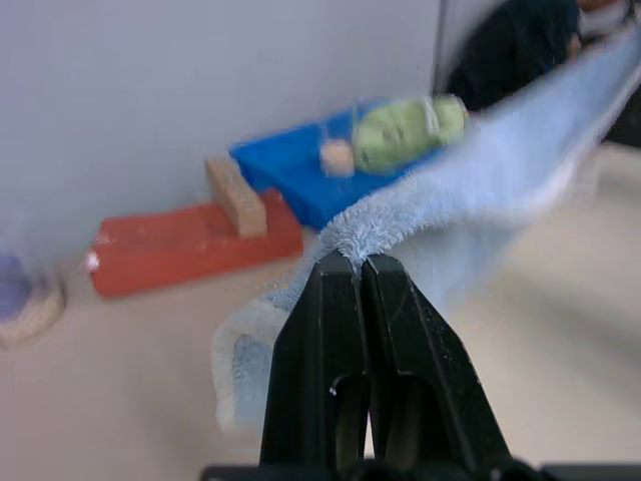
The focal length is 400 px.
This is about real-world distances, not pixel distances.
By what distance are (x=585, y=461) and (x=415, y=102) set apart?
54.3 cm

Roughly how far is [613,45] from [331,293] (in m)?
0.189

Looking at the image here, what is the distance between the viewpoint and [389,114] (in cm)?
66.2

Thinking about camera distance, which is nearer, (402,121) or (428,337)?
(428,337)

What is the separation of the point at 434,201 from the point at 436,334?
6.6 centimetres

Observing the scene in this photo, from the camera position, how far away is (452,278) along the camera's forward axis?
13.8cm

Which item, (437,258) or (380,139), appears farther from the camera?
(380,139)

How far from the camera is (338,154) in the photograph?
2.040 feet

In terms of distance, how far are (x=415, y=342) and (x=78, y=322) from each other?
456 mm

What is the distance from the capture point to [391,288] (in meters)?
0.075

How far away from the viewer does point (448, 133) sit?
591 millimetres

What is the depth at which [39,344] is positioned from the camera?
0.397m

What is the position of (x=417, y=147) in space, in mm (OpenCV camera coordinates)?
(145, -142, 593)

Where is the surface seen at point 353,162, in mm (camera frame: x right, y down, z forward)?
(52, -127, 634)

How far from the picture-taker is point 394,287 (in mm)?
75

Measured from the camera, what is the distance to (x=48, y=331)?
413 mm

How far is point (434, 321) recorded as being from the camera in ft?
0.228

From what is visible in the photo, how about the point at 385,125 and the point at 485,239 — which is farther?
the point at 385,125

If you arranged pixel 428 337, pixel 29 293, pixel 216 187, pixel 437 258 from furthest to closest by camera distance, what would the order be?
pixel 216 187, pixel 29 293, pixel 437 258, pixel 428 337

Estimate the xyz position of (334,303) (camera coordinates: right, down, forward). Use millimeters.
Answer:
(2, 11, 70)

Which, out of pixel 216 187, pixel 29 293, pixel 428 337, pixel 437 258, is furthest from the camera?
pixel 216 187

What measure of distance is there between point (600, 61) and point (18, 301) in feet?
1.616
